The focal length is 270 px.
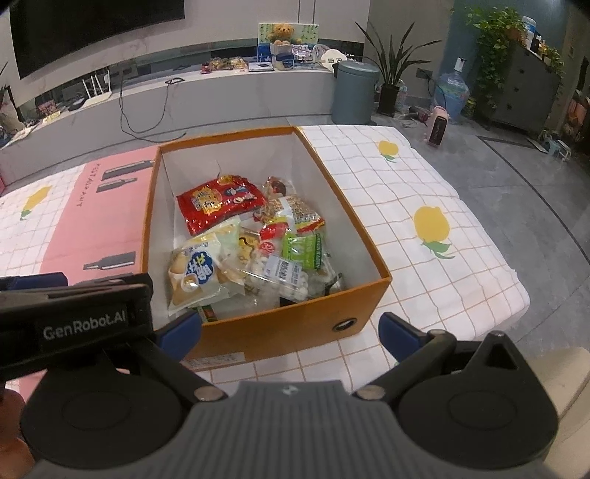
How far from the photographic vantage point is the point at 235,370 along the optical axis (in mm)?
271

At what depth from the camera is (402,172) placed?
0.53 m

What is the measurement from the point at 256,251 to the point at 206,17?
64.40 inches

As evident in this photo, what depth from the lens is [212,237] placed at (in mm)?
304

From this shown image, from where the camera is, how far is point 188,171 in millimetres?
393

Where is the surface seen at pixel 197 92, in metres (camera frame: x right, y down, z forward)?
(-0.513, -0.859, 1.290)

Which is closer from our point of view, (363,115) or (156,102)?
(156,102)

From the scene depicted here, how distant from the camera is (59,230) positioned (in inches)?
15.18

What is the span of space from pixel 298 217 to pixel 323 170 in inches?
2.70

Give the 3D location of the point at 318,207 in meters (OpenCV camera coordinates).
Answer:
(0.037, -0.055, 0.369)

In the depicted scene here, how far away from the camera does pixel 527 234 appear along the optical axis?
1.04m

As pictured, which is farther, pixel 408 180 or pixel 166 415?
pixel 408 180

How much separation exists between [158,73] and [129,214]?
150.5cm

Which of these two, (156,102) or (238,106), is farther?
(238,106)

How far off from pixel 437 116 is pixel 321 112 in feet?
2.35

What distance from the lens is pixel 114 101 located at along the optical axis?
1149 mm

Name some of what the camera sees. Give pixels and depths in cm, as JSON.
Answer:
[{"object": "blue label", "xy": [197, 271], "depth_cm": 27.9}, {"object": "orange box", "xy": [306, 324], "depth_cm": 23.4}, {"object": "red snack bag", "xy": [221, 202], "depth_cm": 38.3}, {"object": "worktop", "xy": [424, 177], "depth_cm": 52.5}]

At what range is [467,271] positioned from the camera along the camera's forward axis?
0.36 m
